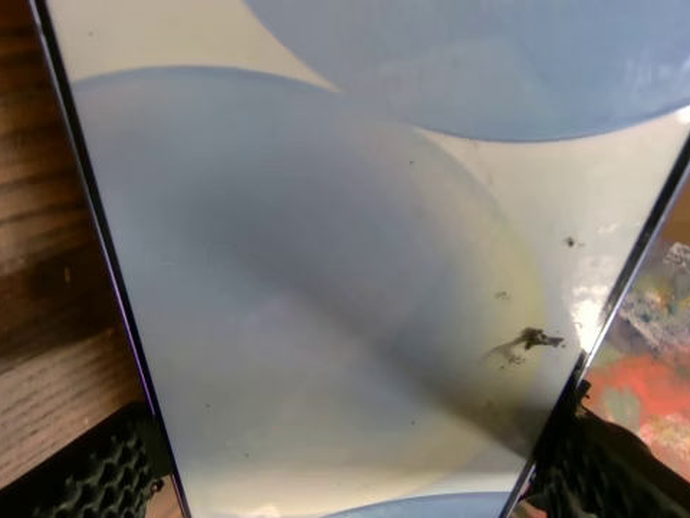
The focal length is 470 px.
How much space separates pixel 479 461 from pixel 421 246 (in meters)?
0.052

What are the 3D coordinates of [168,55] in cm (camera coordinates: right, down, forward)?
(-2.0, -2.3, 5.2)

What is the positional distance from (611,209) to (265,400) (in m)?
0.063

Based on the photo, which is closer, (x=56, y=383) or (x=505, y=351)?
(x=505, y=351)

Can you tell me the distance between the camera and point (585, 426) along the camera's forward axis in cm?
8.1

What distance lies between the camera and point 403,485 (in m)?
0.097

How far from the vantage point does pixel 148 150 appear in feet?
0.192

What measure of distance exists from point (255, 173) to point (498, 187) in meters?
0.032

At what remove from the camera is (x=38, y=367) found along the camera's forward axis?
92mm

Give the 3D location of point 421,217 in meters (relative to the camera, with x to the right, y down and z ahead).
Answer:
(0.010, -0.006, 0.064)

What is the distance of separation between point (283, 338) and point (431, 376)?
26 mm

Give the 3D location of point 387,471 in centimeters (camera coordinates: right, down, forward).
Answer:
(0.8, 4.3, 9.4)

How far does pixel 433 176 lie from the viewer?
0.061 metres

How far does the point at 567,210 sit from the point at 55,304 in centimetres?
9.2

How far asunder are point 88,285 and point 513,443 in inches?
3.55

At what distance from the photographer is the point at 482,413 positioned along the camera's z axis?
85 millimetres

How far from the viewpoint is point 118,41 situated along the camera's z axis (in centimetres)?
5.2

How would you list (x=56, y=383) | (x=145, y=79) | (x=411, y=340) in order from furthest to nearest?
(x=56, y=383)
(x=411, y=340)
(x=145, y=79)

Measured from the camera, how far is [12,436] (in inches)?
3.74

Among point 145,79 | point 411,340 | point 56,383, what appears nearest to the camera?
point 145,79

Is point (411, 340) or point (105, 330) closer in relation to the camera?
point (411, 340)

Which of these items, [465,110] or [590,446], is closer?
[465,110]

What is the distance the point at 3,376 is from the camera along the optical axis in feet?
0.287
